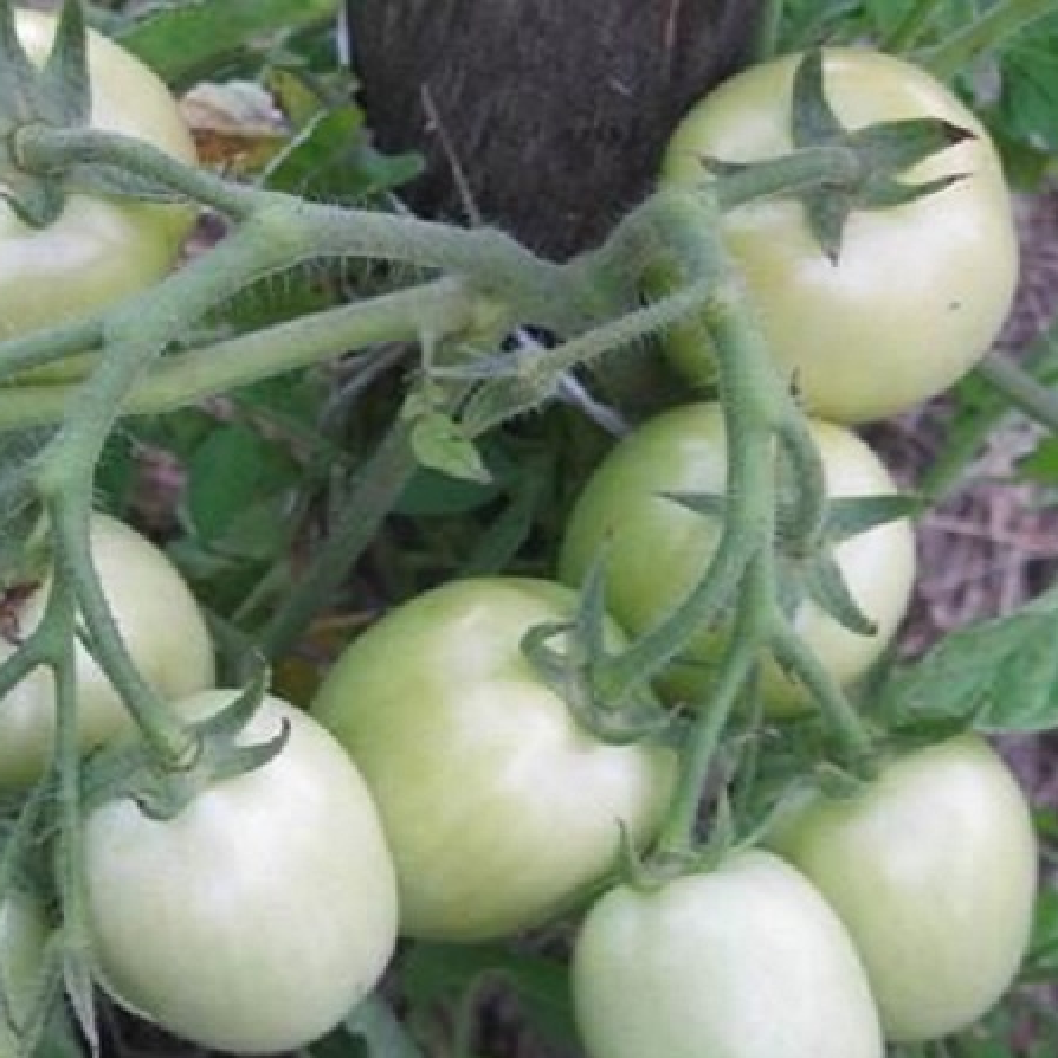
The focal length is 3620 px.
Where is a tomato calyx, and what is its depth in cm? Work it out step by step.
Position in the image: (855, 155)
Edge pixels: (704, 159), (969, 176)
Size in pixels = √((969 - 704)² + (176 - 159)²) = 266 px
Real size ≈ 4.5 cm
Distance = focal length · real size / size in pixels = 3620 · 4.5 / 266 = 61.2 cm
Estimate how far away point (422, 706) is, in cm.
60.6
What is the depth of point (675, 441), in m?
0.641
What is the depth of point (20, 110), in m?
0.595
